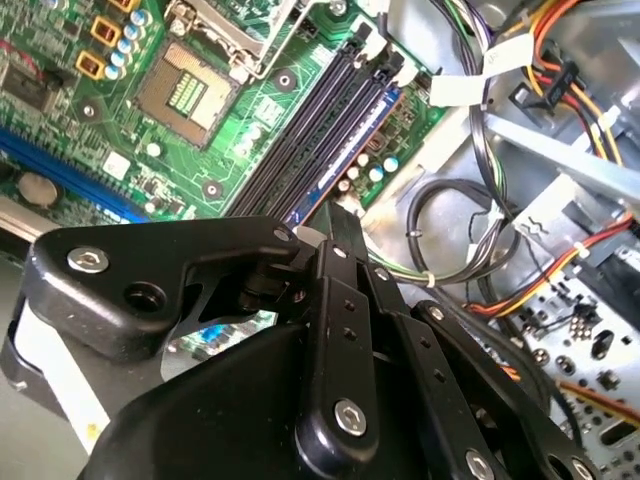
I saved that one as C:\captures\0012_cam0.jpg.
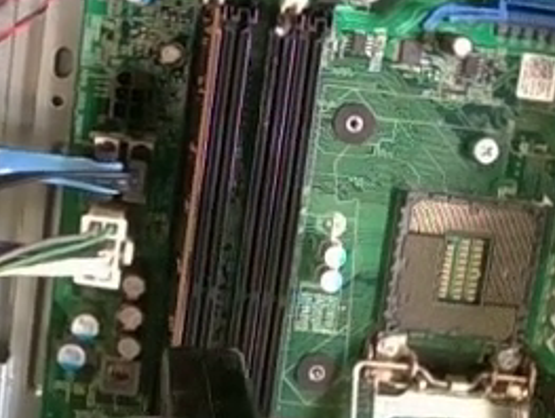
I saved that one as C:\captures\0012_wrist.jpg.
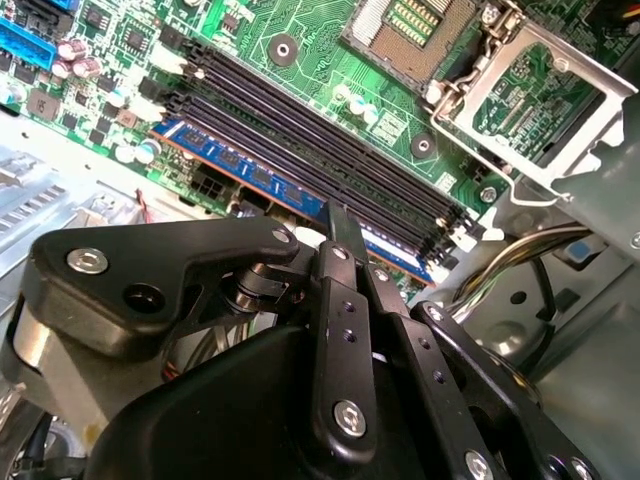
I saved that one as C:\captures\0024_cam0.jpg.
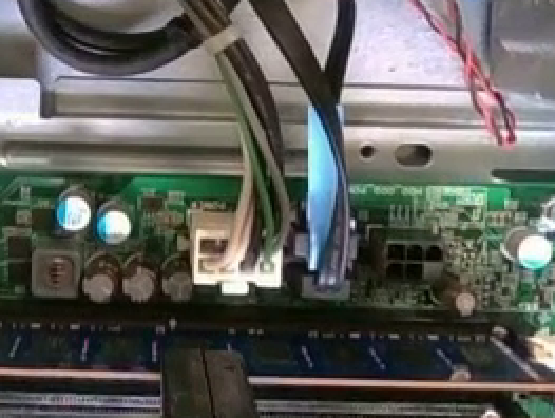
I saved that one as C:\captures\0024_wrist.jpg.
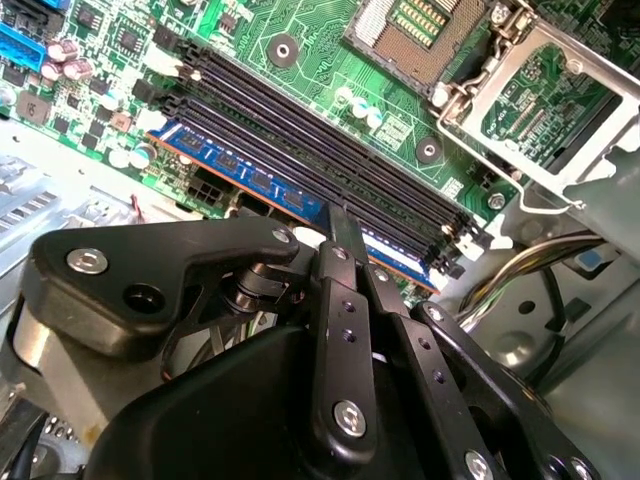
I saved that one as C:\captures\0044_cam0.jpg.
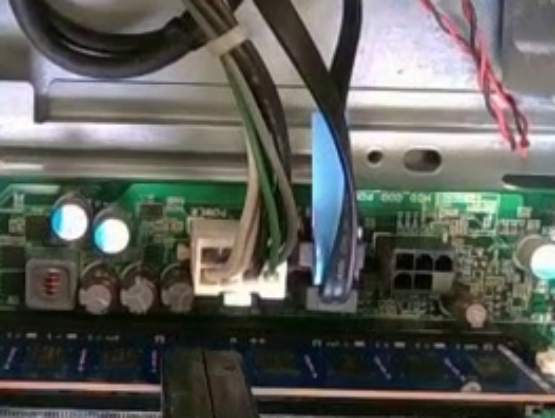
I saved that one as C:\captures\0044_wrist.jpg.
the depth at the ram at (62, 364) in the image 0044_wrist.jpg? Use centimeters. 18.0
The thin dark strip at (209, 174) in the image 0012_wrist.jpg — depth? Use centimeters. 23.3
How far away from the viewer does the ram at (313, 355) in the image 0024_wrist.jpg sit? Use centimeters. 19.9
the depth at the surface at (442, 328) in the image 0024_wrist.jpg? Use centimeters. 20.3
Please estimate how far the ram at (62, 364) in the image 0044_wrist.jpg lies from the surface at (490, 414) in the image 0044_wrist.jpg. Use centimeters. 9.5
